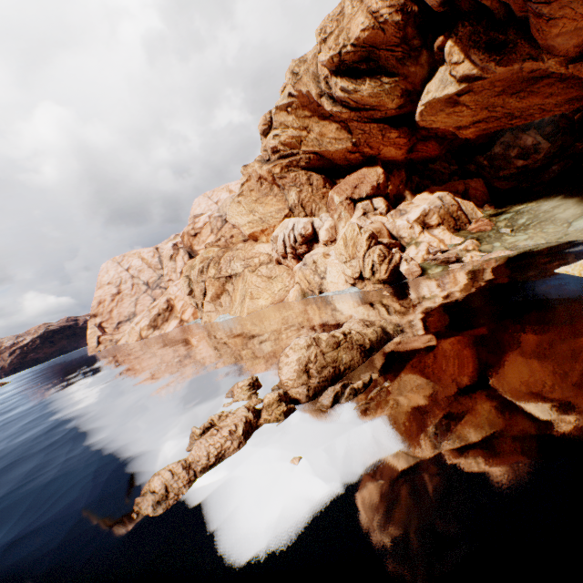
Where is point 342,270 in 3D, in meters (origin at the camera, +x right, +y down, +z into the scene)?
(6.86, -2.85, 38.88)

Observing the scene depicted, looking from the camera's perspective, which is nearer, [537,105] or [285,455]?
[285,455]

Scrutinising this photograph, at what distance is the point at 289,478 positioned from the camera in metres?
10.1

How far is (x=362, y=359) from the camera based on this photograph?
1672 cm

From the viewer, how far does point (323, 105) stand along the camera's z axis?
3900 centimetres

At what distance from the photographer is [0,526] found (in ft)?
44.1

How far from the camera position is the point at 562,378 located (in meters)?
10.1

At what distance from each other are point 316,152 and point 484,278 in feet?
117

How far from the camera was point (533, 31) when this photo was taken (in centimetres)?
2072

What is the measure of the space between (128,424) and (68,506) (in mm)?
7193

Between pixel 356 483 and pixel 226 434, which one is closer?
pixel 356 483

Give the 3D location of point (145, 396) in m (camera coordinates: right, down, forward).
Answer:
(-12.72, 9.15, 25.36)

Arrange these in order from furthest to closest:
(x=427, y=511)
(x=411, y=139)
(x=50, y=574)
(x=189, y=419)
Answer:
(x=411, y=139) > (x=189, y=419) > (x=50, y=574) > (x=427, y=511)

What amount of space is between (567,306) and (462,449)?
11.5 m

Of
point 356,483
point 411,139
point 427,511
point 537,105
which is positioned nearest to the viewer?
point 427,511

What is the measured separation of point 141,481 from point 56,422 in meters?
21.0

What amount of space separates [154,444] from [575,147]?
63.0 meters

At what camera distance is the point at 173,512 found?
34.2 feet

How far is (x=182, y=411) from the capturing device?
62.6 ft

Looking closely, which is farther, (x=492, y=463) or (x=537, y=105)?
(x=537, y=105)

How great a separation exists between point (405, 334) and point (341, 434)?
30.8 feet

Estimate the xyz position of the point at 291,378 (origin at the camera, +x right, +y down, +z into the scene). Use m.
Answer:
(0.02, 4.61, 15.45)

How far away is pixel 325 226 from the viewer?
44.9 metres
